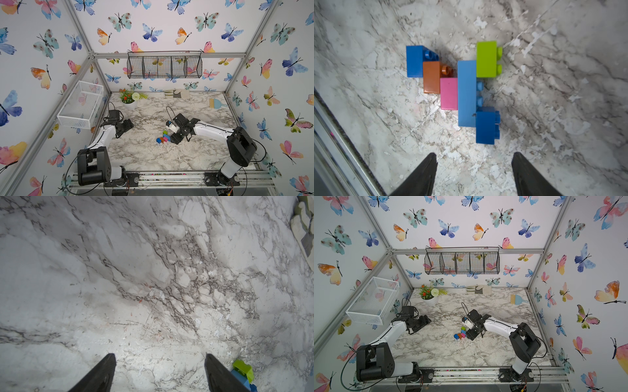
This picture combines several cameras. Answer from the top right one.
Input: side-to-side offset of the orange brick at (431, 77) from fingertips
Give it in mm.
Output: Roughly 43 mm to the left for the orange brick at (431, 77).
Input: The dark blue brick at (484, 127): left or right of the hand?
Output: Right!
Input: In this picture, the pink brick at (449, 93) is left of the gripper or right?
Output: Easy: left.
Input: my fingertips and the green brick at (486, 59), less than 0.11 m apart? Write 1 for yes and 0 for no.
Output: 1
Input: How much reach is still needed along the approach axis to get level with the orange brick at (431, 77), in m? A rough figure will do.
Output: I'd say 0.05 m.
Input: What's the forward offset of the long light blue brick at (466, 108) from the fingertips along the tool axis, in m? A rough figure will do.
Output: 0.03 m from the fingertips.
